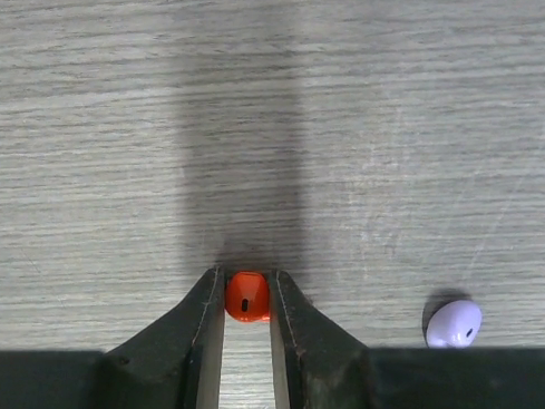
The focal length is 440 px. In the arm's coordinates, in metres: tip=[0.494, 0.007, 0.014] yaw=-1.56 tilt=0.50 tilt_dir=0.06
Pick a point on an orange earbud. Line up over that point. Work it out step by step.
Orange earbud: pixel (249, 289)
Where the gripper would land: (247, 279)
Offset right in the picture ≈ 0.001 m
Offset up in the picture ≈ 0.001 m
Picture right, in the arm's axes = (cos(yaw), sin(yaw)) = (cos(-1.56), sin(-1.56)) = (0.011, -1.000)
Picture up, in the arm's axes = (-sin(yaw), cos(yaw)) = (1.000, 0.011)
Move = offset right · picture right + offset up · picture up = 0.001 · (0.011, -1.000) + 0.001 · (1.000, 0.011) = (0.001, -0.001) m
New position = tip + move = (0.494, 0.007) + (0.001, -0.001) = (0.495, 0.006) m
Length of the move = √(0.001² + (-0.001)²) = 0.001 m
Lined up already (within 0.02 m)? 0.001 < 0.02, so yes
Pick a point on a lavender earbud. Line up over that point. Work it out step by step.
Lavender earbud: pixel (454, 327)
Where the gripper would land: (247, 279)
Offset right in the picture ≈ 0.069 m
Offset up in the picture ≈ -0.013 m
Picture right, in the arm's axes = (cos(yaw), sin(yaw)) = (cos(-1.56), sin(-1.56)) = (0.011, -1.000)
Picture up, in the arm's axes = (-sin(yaw), cos(yaw)) = (1.000, 0.011)
Move = offset right · picture right + offset up · picture up = 0.069 · (0.011, -1.000) + (-0.013) · (1.000, 0.011) = (-0.012, -0.069) m
New position = tip + move = (0.494, 0.007) + (-0.012, -0.069) = (0.482, -0.062) m
Length of the move = √((-0.012)² + (-0.069)²) = 0.070 m
Lined up already (within 0.02 m)? 0.070 ≥ 0.02, so no
